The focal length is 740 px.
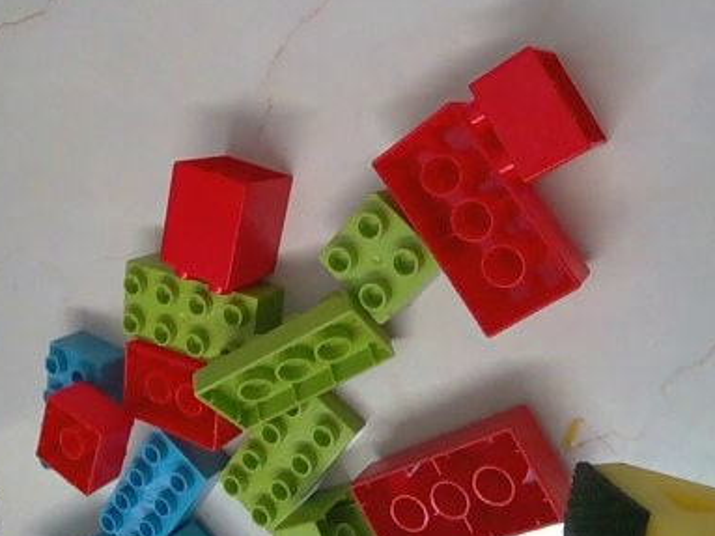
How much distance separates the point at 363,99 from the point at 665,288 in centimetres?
11.1

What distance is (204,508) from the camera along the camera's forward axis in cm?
31.8

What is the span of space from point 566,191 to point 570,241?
0.051 feet

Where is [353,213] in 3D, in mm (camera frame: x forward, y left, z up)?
(239, 2, 18)

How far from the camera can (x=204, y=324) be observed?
27.5 cm

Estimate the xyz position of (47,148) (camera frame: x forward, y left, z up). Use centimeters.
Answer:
(32.0, 14.2, 5.5)

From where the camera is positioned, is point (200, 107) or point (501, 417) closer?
point (501, 417)

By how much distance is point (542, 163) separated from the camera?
20.0 cm

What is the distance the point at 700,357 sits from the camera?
0.22 meters

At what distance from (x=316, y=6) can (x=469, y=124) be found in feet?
0.26

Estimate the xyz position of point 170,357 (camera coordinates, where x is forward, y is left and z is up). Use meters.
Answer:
(0.281, 0.073, -0.035)

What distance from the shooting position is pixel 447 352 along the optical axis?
256 millimetres

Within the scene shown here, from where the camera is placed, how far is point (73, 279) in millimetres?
328

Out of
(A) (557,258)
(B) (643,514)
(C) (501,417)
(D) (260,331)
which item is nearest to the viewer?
(B) (643,514)

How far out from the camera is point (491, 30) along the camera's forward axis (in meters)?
0.23

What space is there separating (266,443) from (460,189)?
0.12m

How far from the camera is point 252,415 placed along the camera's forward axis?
269mm

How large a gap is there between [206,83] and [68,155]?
84mm

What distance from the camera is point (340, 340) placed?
10.08 inches

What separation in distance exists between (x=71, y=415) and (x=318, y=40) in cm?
17.6

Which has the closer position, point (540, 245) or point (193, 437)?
point (540, 245)

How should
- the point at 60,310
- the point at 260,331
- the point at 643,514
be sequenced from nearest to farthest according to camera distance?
the point at 643,514 → the point at 260,331 → the point at 60,310

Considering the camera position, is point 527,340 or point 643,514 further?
point 527,340
